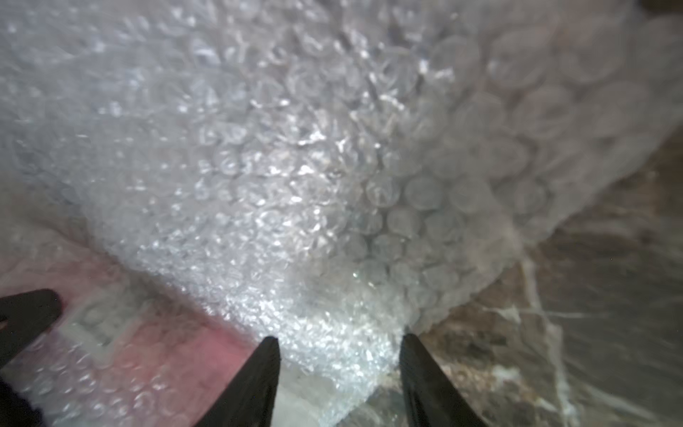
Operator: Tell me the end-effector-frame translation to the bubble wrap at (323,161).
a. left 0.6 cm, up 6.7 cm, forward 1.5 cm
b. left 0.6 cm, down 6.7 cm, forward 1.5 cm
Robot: a.
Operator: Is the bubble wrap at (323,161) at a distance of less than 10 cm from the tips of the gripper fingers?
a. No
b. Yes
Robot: b.
